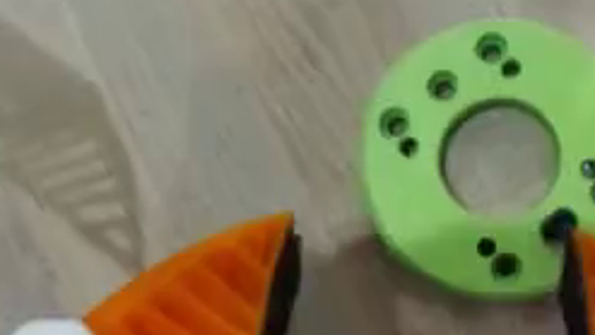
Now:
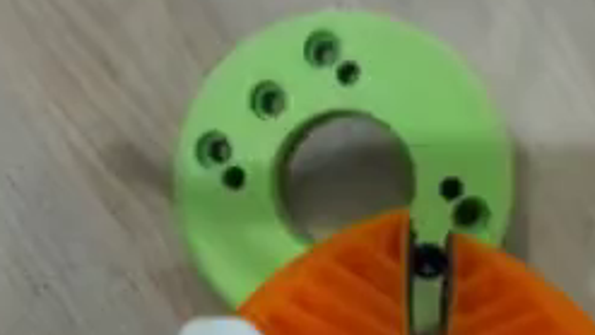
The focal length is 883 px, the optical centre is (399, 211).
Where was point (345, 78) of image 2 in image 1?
[508, 73]
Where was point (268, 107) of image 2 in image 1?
[441, 92]
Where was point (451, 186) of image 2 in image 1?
[590, 167]
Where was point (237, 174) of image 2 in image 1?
[411, 144]
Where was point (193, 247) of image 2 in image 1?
[372, 203]
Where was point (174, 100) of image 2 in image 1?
[362, 84]
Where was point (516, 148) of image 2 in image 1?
out of view
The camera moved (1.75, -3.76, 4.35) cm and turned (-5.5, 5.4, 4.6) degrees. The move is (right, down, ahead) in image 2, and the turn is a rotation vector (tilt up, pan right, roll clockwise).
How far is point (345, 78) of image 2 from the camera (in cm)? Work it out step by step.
In image 1: (508, 73)
Lens distortion: small
With the camera's turn undone = (508, 73) rotated by (5.5, -5.4, -4.6) degrees = (411, -19)
Shift in y = -19 − 78 = -97 px
Pixels from centre = -19 − 211 = -230 px
Depth = (focal length × move down − pixels from centre × move ahead) / shift = (883 × (-3.76) − (-230) × 4.35) / (-97) = (-3320.08 − (-1000.5)) / (-97) = -2319.58 / (-97) = 23.9 cm
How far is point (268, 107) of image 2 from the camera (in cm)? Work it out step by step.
In image 1: (441, 92)
Lens distortion: small
With the camera's turn undone = (441, 92) rotated by (5.5, -5.4, -4.6) degrees = (344, 5)
Shift in y = 5 − 107 = -102 px
Pixels from centre = 5 − 211 = -206 px
Depth = (focal length × move down − pixels from centre × move ahead) / shift = (883 × (-3.76) − (-206) × 4.35) / (-102) = (-3320.08 − (-896.1)) / (-102) = -2423.98 / (-102) = 23.8 cm
